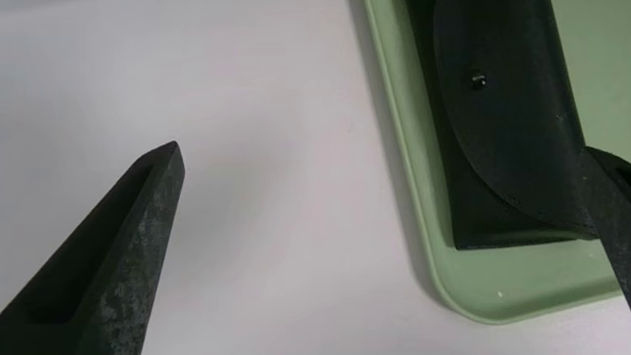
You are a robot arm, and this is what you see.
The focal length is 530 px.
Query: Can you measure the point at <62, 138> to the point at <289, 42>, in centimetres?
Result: 13.3 centimetres
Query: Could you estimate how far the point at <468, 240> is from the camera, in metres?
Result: 0.268 metres
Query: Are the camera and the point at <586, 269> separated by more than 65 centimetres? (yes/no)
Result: no
